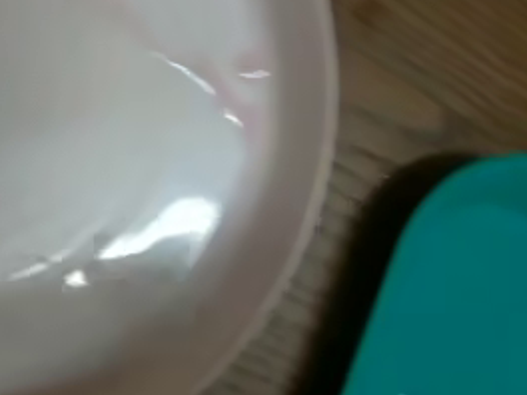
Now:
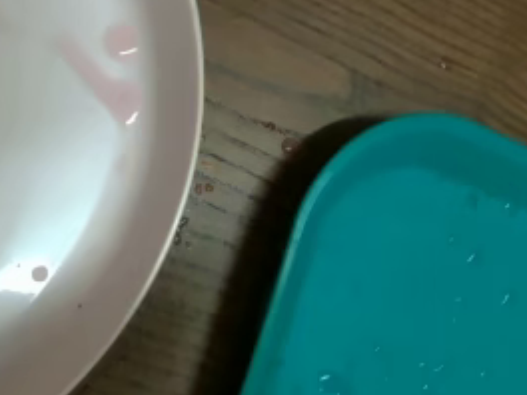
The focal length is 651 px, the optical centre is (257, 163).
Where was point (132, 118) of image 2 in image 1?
[257, 138]
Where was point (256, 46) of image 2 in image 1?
[363, 79]
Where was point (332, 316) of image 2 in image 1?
[414, 338]
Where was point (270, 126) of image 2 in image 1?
[369, 154]
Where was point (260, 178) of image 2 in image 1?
[357, 202]
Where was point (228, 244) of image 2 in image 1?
[325, 263]
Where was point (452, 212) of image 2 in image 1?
[526, 248]
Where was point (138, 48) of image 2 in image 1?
[268, 73]
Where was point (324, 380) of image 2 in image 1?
out of view
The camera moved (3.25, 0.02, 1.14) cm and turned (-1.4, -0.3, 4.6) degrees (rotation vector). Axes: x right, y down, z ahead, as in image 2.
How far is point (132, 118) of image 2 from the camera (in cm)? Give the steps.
In image 1: (257, 138)
Lens distortion: small
Without the rotation = (257, 138) rotated by (1.4, 0.3, -4.6) degrees = (258, 122)
Parallax in x = 258 - 132 = 126 px
Pixels from centre = 258 - 257 = 1 px
Depth = (focal length * move right - pixels from centre * move ahead) / parallax = (651 * 3.25 - 1 * 1.14) / 126 = (2115.75 - 1.14) / 126 = 2114.61 / 126 = 16.8 cm
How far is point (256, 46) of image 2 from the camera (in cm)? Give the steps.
In image 1: (363, 79)
Lens distortion: small
Without the rotation = (363, 79) rotated by (1.4, 0.3, -4.6) degrees = (359, 54)
Parallax in x = 359 - 256 = 103 px
Pixels from centre = 359 - 257 = 102 px
Depth = (focal length * move right - pixels from centre * move ahead) / parallax = (651 * 3.25 - 102 * 1.14) / 103 = (2115.75 - 116.28) / 103 = 1999.47 / 103 = 19.4 cm
